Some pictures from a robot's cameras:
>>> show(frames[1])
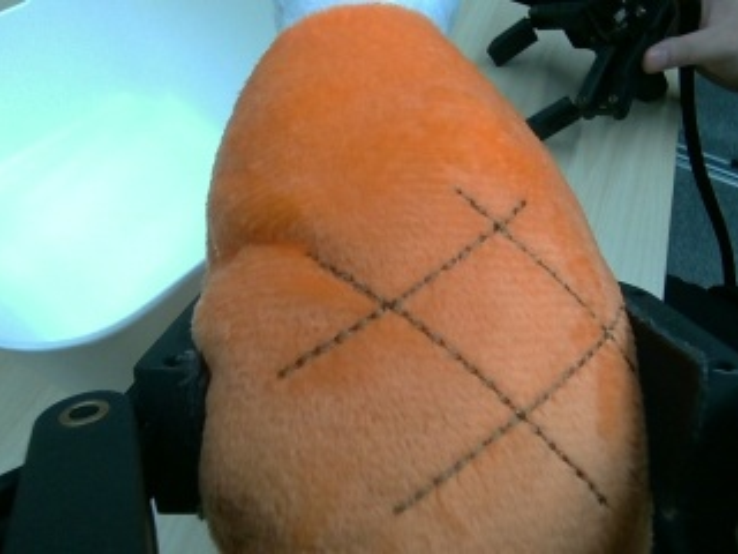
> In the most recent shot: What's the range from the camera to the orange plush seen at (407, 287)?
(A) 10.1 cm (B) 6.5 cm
(B) 6.5 cm
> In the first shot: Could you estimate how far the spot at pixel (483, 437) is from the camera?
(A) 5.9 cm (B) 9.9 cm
(A) 5.9 cm
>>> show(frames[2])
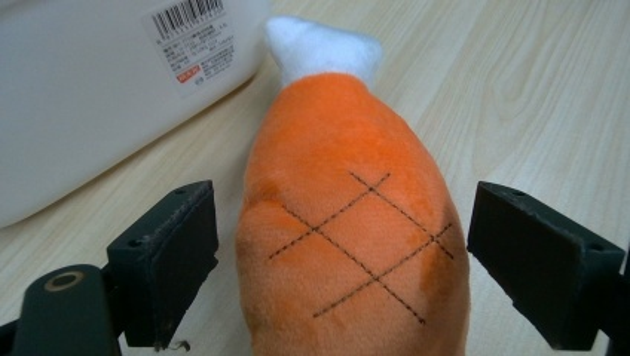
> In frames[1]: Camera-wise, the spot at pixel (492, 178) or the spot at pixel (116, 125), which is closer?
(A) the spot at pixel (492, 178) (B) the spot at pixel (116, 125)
(A) the spot at pixel (492, 178)
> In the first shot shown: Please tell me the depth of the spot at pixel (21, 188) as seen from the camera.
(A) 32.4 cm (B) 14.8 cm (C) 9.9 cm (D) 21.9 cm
(A) 32.4 cm
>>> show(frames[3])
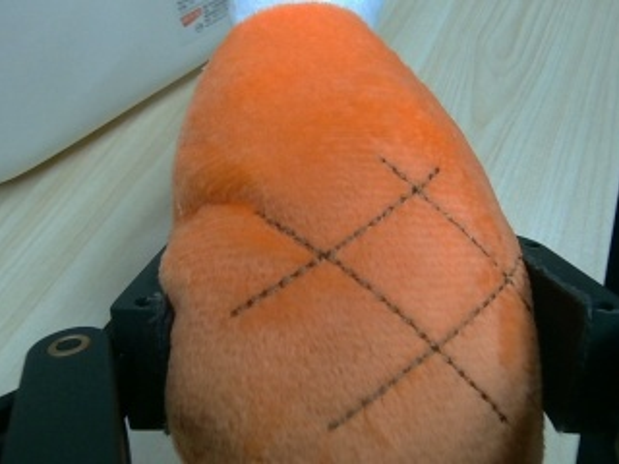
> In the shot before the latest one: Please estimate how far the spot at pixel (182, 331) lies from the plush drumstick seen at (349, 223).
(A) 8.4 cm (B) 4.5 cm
(A) 8.4 cm
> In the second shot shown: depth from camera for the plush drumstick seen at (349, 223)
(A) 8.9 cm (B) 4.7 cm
(A) 8.9 cm
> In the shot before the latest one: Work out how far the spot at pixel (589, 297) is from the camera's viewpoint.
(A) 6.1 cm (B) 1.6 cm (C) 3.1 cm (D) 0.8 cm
(A) 6.1 cm
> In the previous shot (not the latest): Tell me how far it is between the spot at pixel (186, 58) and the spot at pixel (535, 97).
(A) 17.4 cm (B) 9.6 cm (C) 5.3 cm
(A) 17.4 cm
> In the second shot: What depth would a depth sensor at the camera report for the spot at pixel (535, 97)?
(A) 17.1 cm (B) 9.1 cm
(A) 17.1 cm
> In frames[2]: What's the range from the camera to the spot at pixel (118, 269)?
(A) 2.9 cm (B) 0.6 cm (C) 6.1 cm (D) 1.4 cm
(C) 6.1 cm
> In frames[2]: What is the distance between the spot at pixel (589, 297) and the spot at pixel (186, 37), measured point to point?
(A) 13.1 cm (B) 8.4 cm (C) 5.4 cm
(A) 13.1 cm
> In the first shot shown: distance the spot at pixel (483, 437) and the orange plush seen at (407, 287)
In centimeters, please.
2.0 cm
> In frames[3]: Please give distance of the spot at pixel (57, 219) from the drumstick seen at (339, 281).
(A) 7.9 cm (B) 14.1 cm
(B) 14.1 cm
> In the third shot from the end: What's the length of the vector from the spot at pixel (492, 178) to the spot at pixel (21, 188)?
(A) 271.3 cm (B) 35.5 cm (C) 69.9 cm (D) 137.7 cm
(B) 35.5 cm
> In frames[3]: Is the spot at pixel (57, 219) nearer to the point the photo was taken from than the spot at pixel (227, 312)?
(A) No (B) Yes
(A) No
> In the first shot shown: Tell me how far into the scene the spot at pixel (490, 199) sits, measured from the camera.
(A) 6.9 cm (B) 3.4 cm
(A) 6.9 cm
